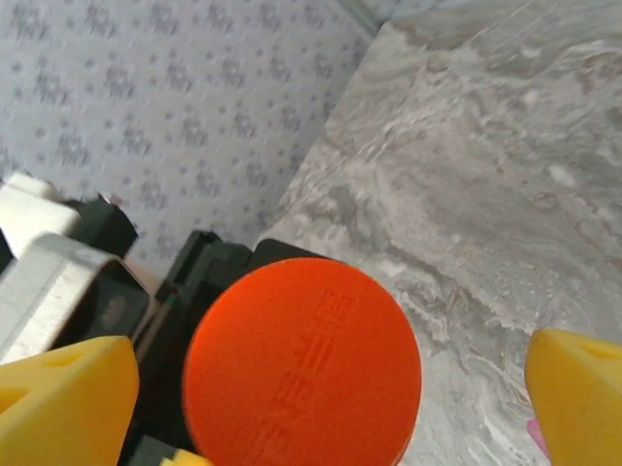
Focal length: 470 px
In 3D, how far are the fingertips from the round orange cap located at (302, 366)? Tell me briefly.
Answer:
The distance from the fingertips to the round orange cap located at (302, 366) is 7 mm.
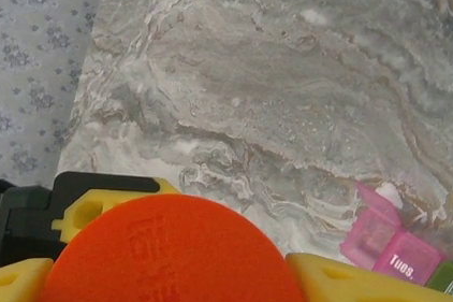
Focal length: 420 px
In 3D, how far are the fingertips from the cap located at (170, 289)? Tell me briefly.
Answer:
The distance from the fingertips to the cap located at (170, 289) is 16 mm.
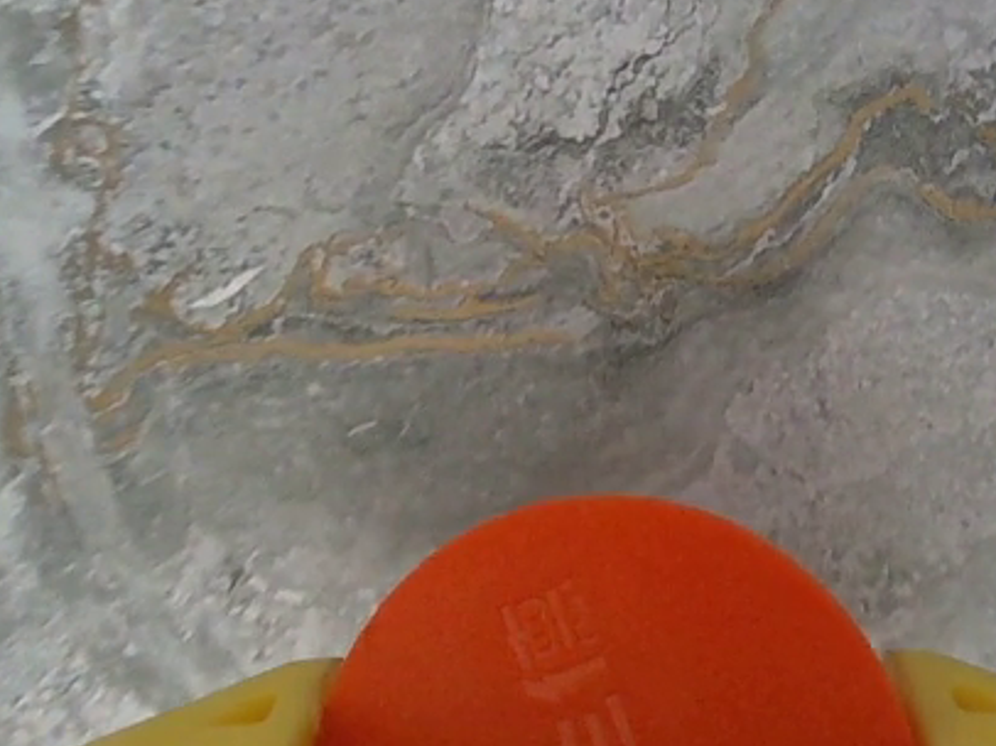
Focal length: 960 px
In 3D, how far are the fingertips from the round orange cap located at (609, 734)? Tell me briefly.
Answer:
The distance from the fingertips to the round orange cap located at (609, 734) is 22 mm.
